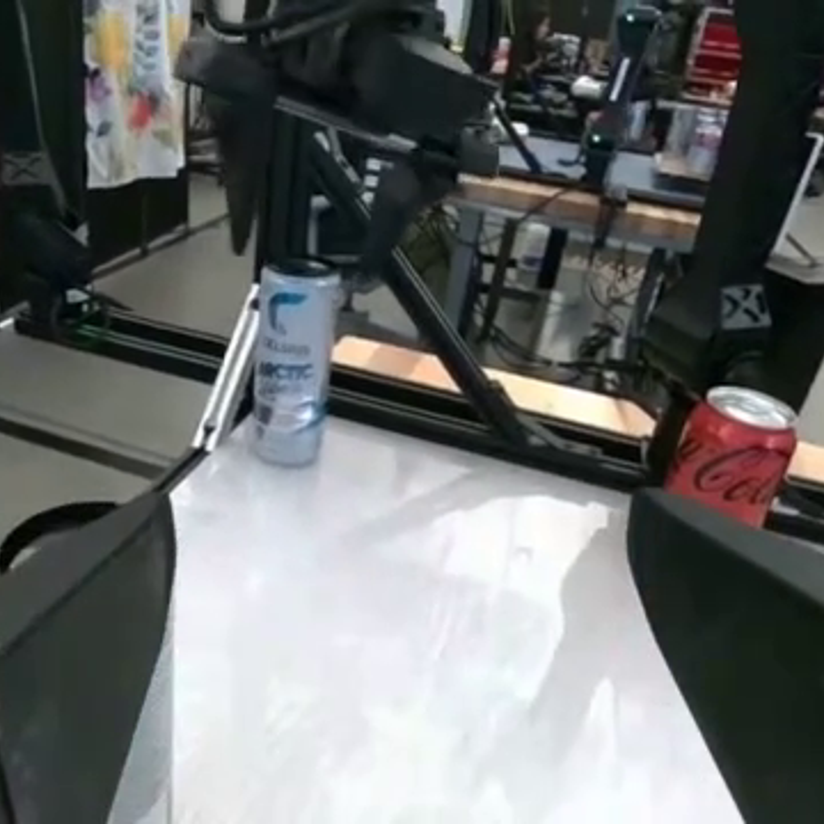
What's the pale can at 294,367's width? 58 mm
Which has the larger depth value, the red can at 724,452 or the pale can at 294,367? the pale can
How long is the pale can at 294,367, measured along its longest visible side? 156 mm
